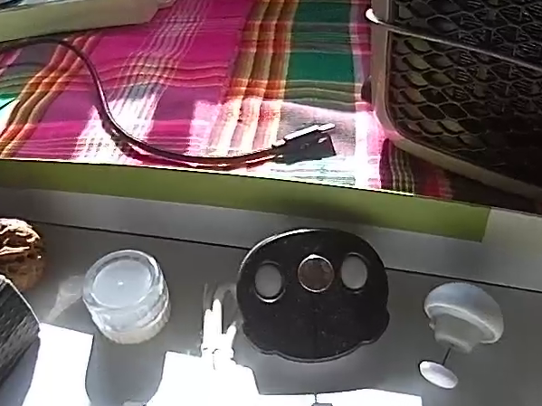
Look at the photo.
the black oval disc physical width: 0.047 meters
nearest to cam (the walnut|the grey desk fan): the grey desk fan
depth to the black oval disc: 0.165 meters
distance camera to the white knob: 0.151 meters
